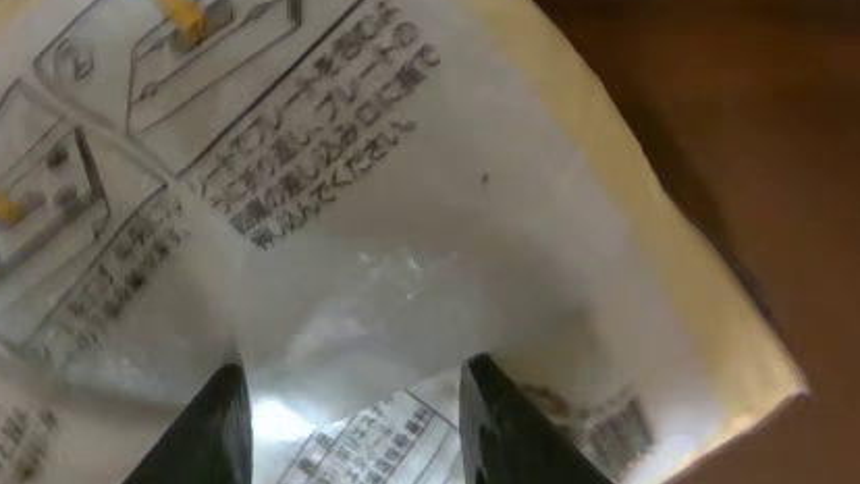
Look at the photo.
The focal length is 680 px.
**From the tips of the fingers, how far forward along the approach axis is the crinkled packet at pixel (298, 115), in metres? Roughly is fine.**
0.02 metres

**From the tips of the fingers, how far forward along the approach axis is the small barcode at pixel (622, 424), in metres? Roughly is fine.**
0.01 metres

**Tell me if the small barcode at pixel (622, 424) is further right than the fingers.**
yes

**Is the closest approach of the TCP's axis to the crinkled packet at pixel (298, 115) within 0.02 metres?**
no

